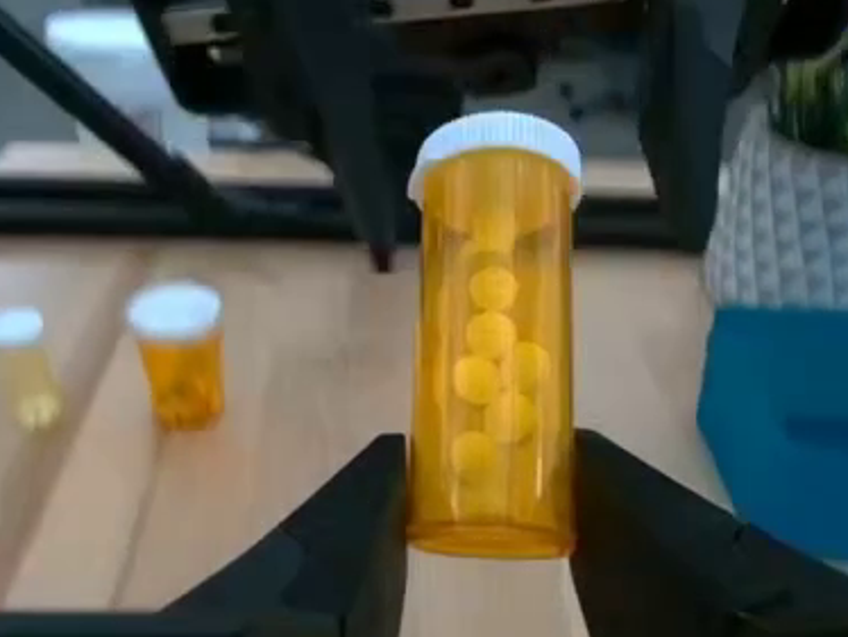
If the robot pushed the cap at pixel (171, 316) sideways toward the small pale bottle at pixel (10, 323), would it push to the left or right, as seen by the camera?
left

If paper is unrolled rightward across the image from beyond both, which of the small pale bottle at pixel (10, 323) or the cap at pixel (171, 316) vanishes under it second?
the cap

